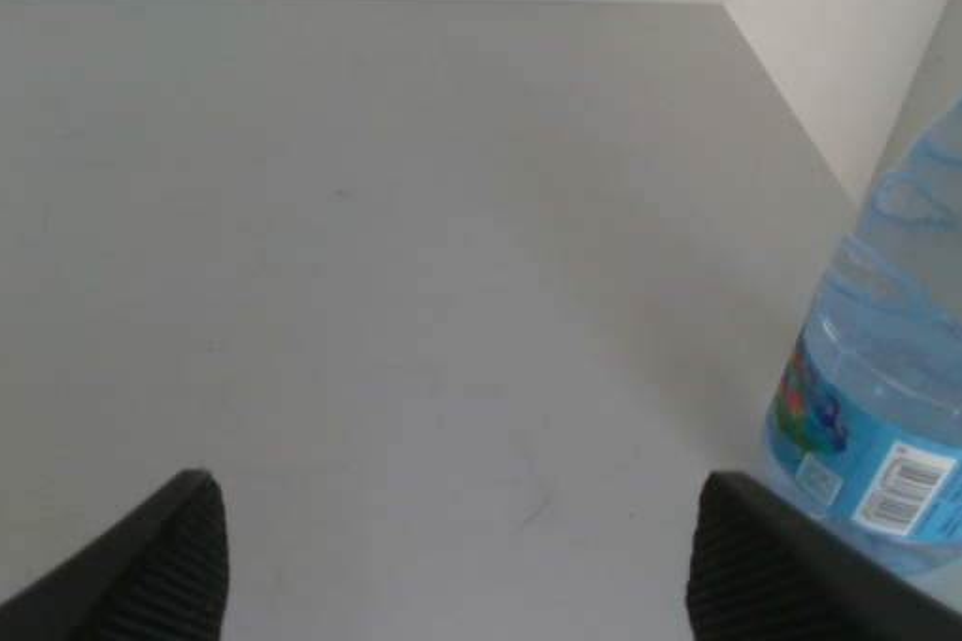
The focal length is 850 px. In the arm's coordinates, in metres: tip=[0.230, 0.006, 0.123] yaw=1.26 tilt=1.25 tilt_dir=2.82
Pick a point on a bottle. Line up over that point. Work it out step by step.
Bottle: pixel (921, 339)
Spot straight below the gripper: below the picture
Offset right in the picture: about 0.107 m
Offset up in the picture: about 0.074 m
Picture right, in the arm's axes = (cos(yaw), sin(yaw)) = (cos(1.26), sin(1.26)) = (0.306, 0.952)
Picture up, in the arm's axes = (-sin(yaw), cos(yaw)) = (-0.952, 0.306)
Move = offset right * picture right + offset up * picture up = 0.107 * (0.306, 0.952) + 0.074 * (-0.952, 0.306) = (-0.038, 0.125) m
New position = tip + move = (0.230, 0.006) + (-0.038, 0.125) = (0.192, 0.131) m
Length of the move = sqrt((-0.038)^2 + 0.125^2) = 0.131 m
Lined up already (within 0.02 m)? 0.131 >= 0.02, so no
